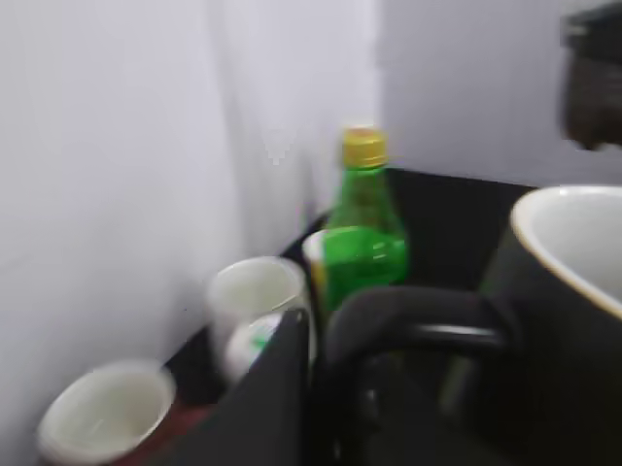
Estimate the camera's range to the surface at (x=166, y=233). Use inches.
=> About 17.4 inches from the camera.
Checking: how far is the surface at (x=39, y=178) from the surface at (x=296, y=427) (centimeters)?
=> It's about 31.3 centimeters.
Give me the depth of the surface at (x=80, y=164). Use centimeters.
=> I'd say 34.9 centimeters.
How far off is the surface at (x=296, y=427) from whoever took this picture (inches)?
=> Approximately 2.8 inches.
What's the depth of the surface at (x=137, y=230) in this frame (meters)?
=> It's 0.409 meters away.
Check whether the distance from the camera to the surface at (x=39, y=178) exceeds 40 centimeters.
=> No
